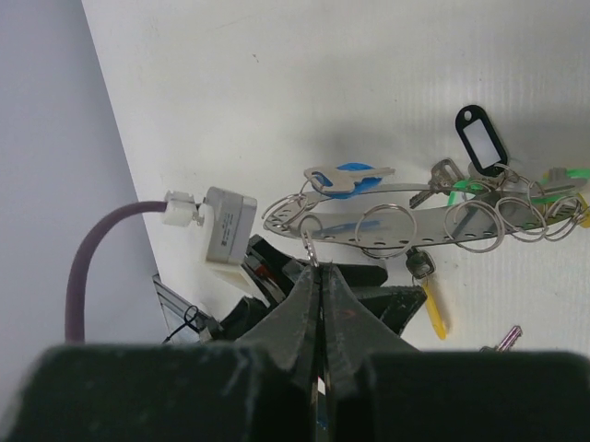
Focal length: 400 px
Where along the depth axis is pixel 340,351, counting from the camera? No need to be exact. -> About 7 cm.
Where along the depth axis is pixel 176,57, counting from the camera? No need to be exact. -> About 53 cm.
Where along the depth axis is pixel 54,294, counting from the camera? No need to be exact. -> About 82 cm.
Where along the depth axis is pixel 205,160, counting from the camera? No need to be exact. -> About 56 cm.
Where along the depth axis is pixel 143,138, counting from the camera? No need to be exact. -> About 72 cm.
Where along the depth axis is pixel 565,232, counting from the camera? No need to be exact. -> About 23 cm.
